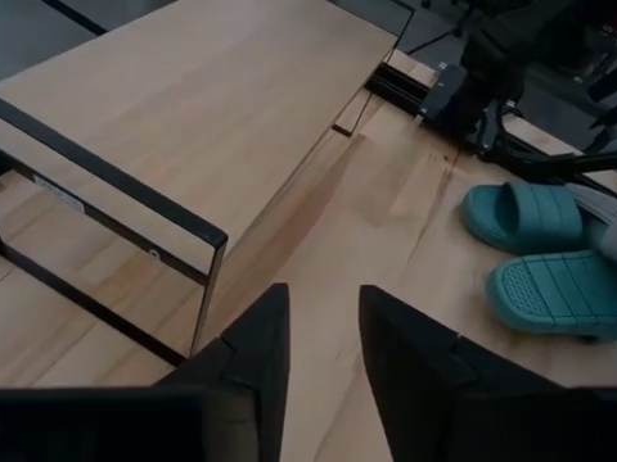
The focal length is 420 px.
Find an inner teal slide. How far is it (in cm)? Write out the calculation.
Pixel: (522, 216)
Opposite edges: (465, 222), (580, 213)
Apparent size = sqrt((580 - 465)**2 + (222 - 213)**2) = 115 px
Physical size ~ 13.6 cm
Depth = focal length * physical size / apparent size = 420 * 13.6 / 115 = 49.7 cm
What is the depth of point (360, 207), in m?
0.520
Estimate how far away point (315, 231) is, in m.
0.478
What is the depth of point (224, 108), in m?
0.328
